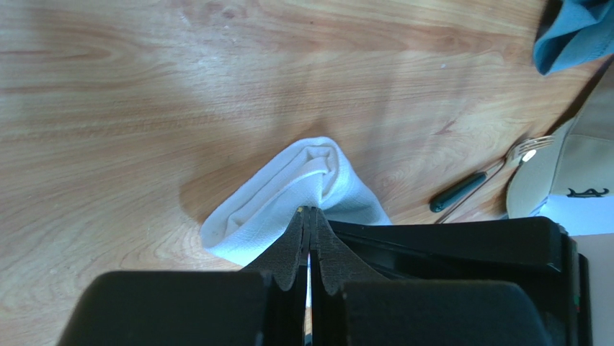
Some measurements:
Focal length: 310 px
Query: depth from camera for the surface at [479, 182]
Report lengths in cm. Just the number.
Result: 32.3
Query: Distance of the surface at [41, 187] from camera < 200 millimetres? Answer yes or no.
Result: yes
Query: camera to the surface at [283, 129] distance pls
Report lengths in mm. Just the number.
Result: 148
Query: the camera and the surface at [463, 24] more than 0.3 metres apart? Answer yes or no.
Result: no
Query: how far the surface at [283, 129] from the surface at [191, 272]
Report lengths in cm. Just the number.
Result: 11.9
